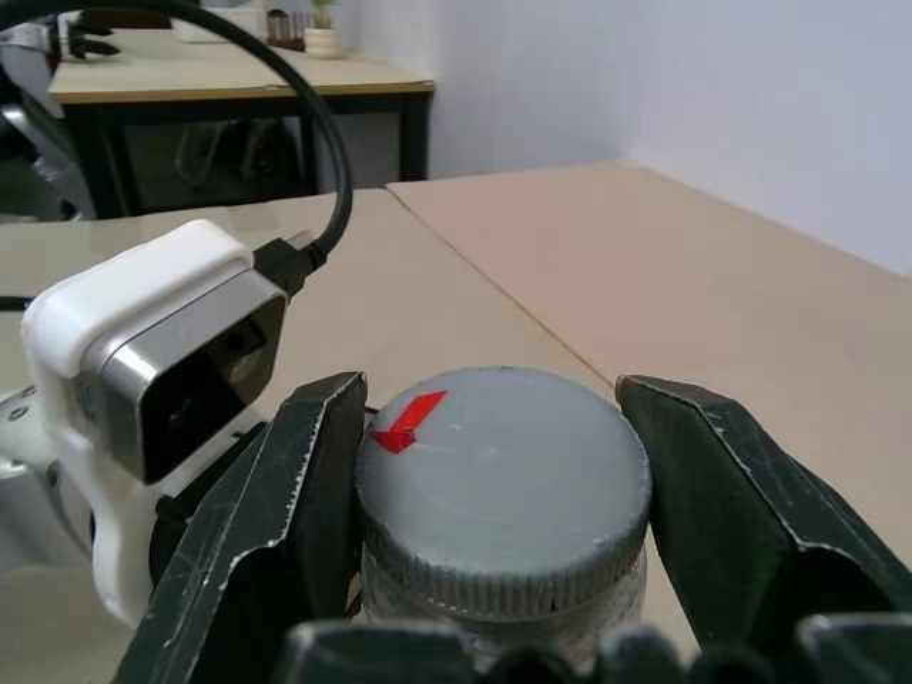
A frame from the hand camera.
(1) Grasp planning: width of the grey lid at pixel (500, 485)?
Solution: 42 mm
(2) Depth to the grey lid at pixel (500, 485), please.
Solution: 80 mm
